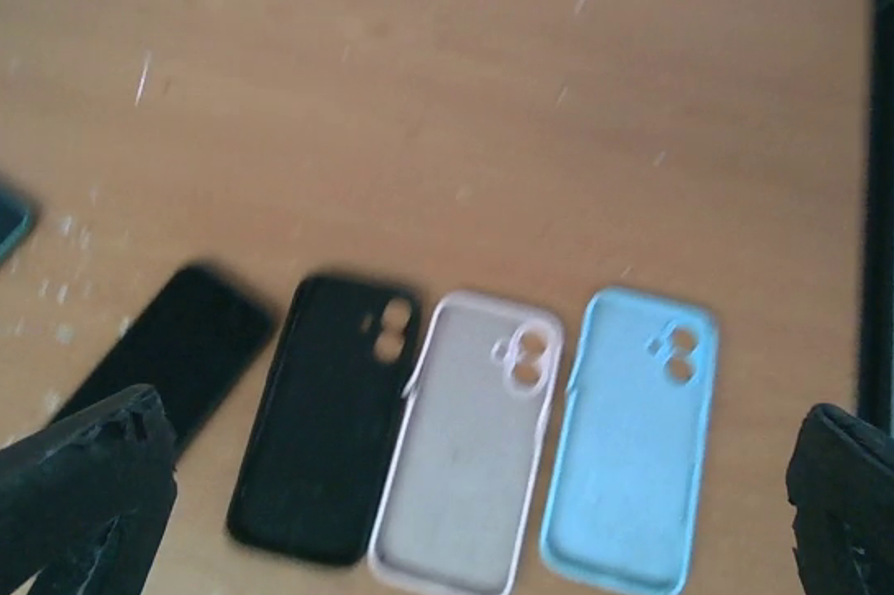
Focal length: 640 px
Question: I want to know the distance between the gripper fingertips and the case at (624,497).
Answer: 290 mm

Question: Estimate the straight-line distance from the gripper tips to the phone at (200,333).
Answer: 317 mm

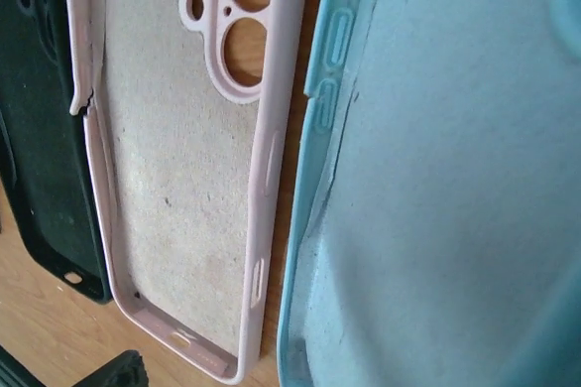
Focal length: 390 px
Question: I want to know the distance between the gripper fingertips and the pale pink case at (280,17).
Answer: 83 mm

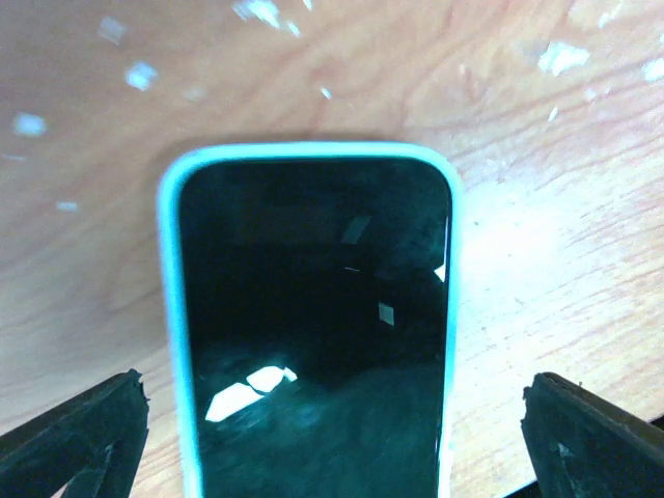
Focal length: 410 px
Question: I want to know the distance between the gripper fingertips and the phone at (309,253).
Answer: 37 mm

